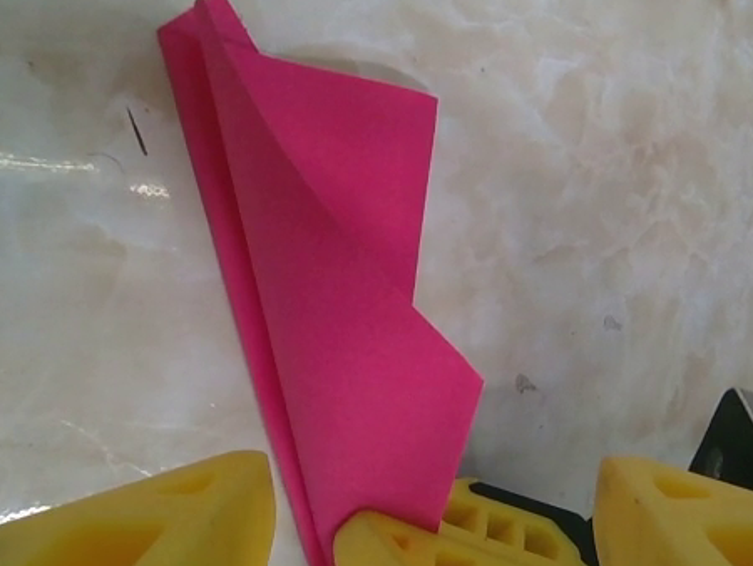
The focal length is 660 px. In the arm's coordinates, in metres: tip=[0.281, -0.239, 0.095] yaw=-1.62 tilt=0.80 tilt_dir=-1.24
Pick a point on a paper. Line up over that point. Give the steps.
Paper: pixel (335, 273)
Going straight down, the gripper lands at: (192, 346)
Error right in the picture ≈ 0.024 m
Error up in the picture ≈ 0.018 m
Picture right, in the arm's axes = (cos(yaw), sin(yaw)) = (cos(-1.62), sin(-1.62)) = (-0.049, -0.999)
Picture up, in the arm's axes = (-sin(yaw), cos(yaw)) = (0.999, -0.049)
Move = error right · picture right + error up · picture up = 0.024 · (-0.049, -0.999) + 0.018 · (0.999, -0.049) = (0.017, -0.025) m
New position = tip + move = (0.281, -0.239) + (0.017, -0.025) = (0.298, -0.264) m
Length of the move = √(0.017² + (-0.025)²) = 0.030 m
Already lined up (within 0.02 m)? 0.030 ≥ 0.02, so no
